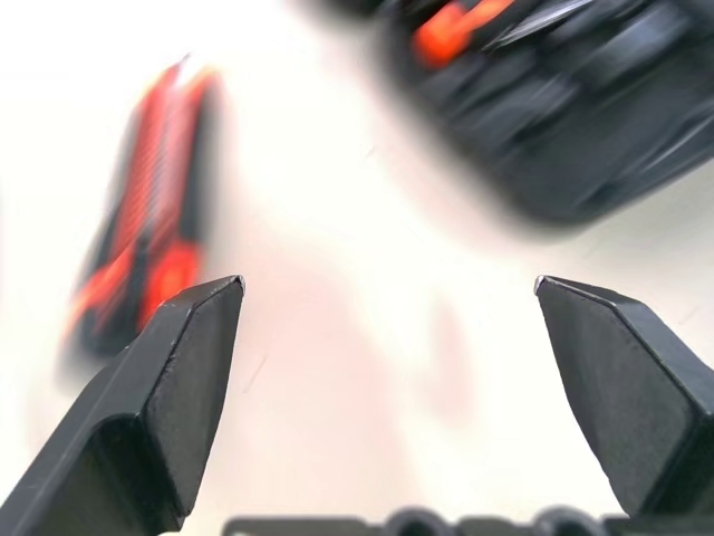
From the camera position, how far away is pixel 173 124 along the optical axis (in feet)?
0.62

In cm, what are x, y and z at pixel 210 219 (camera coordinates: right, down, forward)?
(-6.2, -2.2, 18.6)

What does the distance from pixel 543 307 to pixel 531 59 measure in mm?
156

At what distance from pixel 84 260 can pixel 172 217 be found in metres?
0.04

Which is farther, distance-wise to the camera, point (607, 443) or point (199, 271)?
point (199, 271)

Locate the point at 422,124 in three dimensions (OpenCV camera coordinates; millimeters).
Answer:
(30, -68, 204)

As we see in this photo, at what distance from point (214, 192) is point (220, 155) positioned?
19 millimetres

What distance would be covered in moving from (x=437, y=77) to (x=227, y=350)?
151 millimetres

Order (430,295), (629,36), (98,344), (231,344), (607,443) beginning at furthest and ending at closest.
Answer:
(629,36)
(430,295)
(98,344)
(231,344)
(607,443)

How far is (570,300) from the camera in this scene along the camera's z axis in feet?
0.30

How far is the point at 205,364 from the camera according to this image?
0.08 meters

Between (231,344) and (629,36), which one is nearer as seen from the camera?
(231,344)

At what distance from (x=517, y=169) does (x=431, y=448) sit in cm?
11.6

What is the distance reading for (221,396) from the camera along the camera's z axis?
88 mm

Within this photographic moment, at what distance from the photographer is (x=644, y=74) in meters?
0.21

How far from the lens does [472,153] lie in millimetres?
173

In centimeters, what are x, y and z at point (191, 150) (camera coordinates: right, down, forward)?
(-7.0, -5.1, 18.7)

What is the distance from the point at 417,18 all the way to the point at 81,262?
0.18 metres

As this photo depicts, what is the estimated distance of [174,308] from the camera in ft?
0.25

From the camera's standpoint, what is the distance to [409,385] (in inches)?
6.46

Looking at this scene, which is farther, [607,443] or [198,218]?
[198,218]

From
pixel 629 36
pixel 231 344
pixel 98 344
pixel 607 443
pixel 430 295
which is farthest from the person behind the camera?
pixel 629 36

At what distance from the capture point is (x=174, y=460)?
65mm
